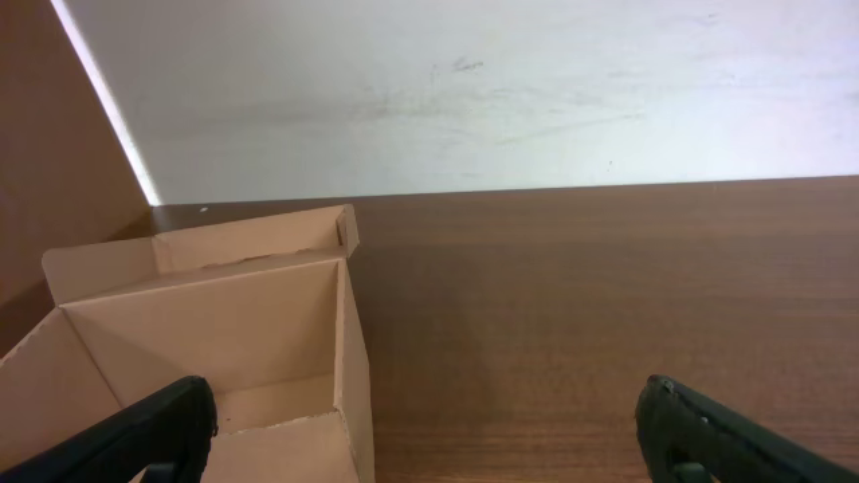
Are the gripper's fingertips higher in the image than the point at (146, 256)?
No.
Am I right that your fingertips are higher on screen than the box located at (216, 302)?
No.
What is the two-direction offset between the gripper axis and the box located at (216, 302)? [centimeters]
14.7 cm to the left and 9.6 cm down.
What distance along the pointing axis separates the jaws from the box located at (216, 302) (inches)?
Approx. 7.0 in.
